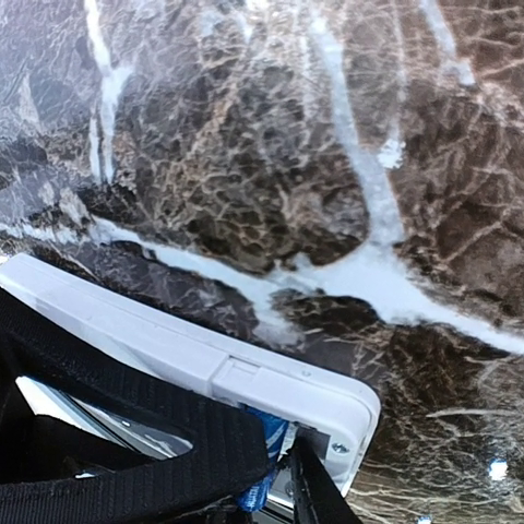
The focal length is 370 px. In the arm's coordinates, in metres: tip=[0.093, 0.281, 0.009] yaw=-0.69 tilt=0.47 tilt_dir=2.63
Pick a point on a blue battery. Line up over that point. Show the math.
Blue battery: at (254, 497)
Going straight down, the gripper lands at: (276, 428)
Error right in the image ≈ 0.003 m
Error up in the image ≈ -0.004 m
Image right, in the arm's axes = (cos(yaw), sin(yaw)) = (cos(-0.69), sin(-0.69)) = (0.771, -0.637)
Image up, in the arm's axes = (-sin(yaw), cos(yaw)) = (0.637, 0.771)
Move = error right × image right + error up × image up = 0.003 × (0.771, -0.637) + (-0.004) × (0.637, 0.771) = (0.000, -0.005) m
Goal = tip + move = (0.093, 0.281) + (0.000, -0.005) = (0.093, 0.276) m
Length of the move = √(0.000² + (-0.005)²) = 0.005 m
Lined up already (within 0.02 m)? 0.005 < 0.02, so yes
